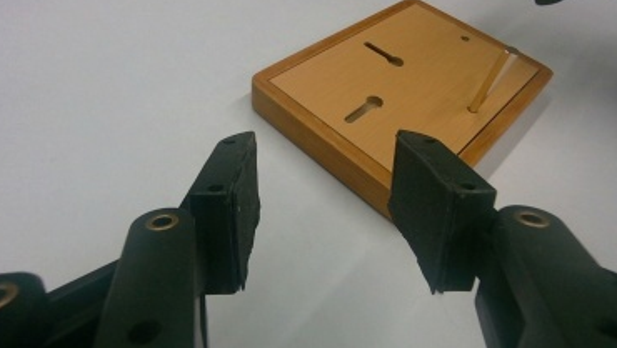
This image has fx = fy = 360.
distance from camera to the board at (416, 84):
22.0 cm
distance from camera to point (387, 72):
22.4 cm
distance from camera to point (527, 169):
21.6 cm
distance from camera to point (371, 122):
19.4 cm
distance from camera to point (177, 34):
25.5 cm
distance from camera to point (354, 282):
15.8 cm
